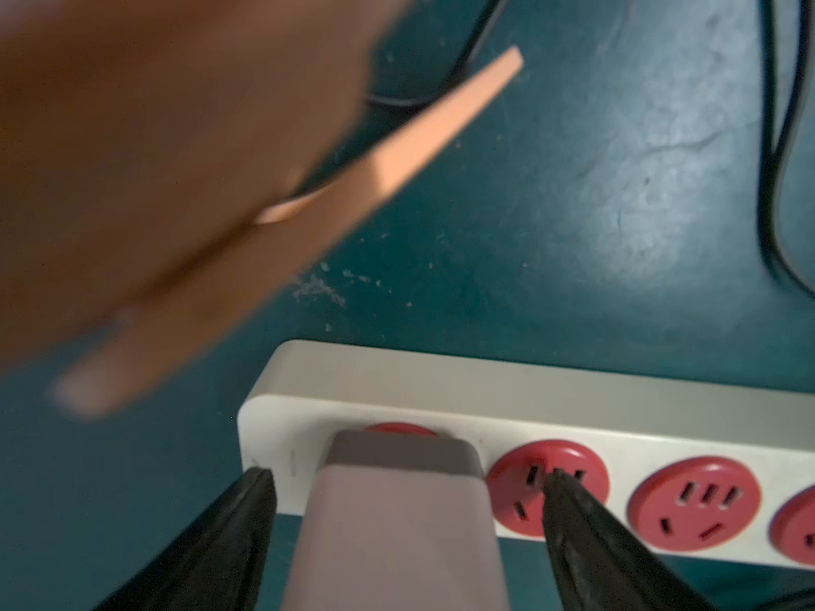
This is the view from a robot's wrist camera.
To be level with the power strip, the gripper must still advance 1.0 cm.
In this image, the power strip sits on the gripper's right.
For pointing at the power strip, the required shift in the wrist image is up.
